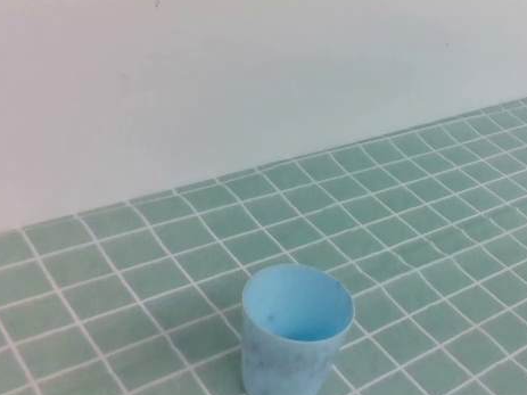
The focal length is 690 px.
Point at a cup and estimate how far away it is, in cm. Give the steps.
Location: (298, 310)
Edges: (243, 337), (344, 337)
Apparent span = 344 - 243 = 101 px
Actual span ~ 7.1 cm
Distance = focal length * actual span / apparent span = 690 * 7.1 / 101 = 48.5 cm
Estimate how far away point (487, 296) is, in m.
0.64
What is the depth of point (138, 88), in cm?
59.4
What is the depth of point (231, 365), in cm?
53.3
